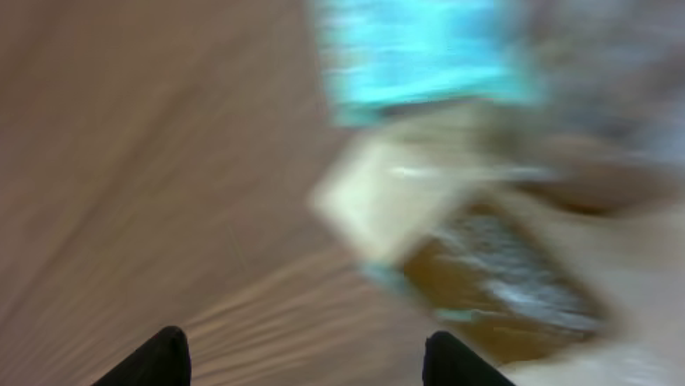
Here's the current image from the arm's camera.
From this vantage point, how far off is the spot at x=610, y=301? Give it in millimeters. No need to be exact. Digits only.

204

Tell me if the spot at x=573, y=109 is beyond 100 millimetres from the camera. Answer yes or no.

Yes

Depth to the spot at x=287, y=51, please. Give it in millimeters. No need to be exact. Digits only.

215

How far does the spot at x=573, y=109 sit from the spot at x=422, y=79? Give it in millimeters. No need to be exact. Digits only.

62

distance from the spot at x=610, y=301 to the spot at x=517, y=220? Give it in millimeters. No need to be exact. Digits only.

52

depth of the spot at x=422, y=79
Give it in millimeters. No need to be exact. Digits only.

201

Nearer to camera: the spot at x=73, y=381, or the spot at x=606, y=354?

spot at x=606, y=354

